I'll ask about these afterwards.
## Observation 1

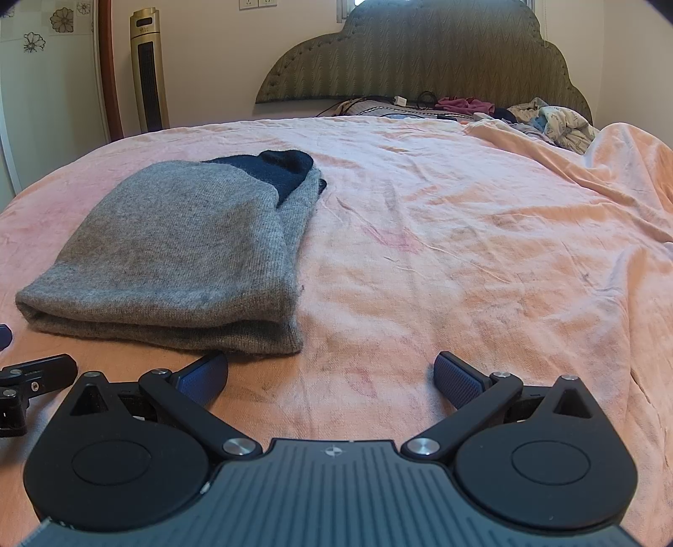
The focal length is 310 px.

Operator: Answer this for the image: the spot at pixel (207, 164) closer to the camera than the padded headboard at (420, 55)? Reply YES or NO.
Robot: YES
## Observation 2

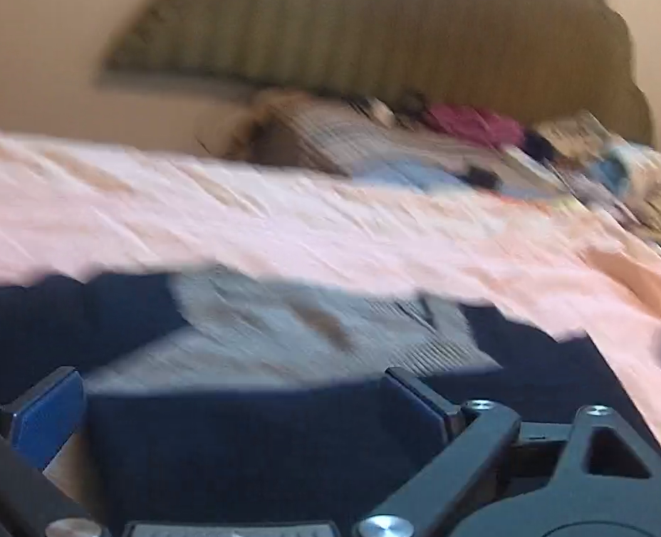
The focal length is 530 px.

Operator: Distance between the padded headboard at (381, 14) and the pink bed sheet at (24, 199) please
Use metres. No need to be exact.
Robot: ~1.13 m
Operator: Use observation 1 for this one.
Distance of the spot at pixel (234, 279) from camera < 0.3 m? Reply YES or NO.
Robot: YES
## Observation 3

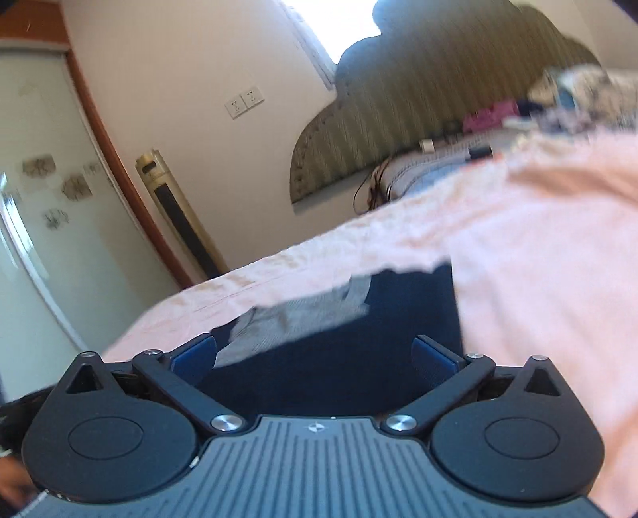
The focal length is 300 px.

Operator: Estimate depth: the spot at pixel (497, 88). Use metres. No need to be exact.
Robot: ~1.00 m
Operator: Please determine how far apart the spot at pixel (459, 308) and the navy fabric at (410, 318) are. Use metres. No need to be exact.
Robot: ~0.04 m
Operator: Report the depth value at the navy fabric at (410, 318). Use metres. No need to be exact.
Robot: ~0.25 m
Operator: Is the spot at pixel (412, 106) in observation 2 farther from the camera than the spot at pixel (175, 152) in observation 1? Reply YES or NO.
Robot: YES
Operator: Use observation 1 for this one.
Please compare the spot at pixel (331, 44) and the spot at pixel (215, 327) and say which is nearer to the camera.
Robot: the spot at pixel (215, 327)
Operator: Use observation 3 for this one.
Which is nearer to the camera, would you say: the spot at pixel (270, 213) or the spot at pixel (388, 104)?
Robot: the spot at pixel (388, 104)
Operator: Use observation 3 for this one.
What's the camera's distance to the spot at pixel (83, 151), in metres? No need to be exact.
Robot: ~1.08 m
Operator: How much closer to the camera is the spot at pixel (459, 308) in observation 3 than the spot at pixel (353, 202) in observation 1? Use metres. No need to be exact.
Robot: 0.04 m
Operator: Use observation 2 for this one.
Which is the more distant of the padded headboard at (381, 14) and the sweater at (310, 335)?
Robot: the padded headboard
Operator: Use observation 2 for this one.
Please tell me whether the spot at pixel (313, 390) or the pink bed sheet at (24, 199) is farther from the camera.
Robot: the pink bed sheet at (24, 199)
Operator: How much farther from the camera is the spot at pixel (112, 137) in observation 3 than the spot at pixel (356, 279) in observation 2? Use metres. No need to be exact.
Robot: 0.82 m
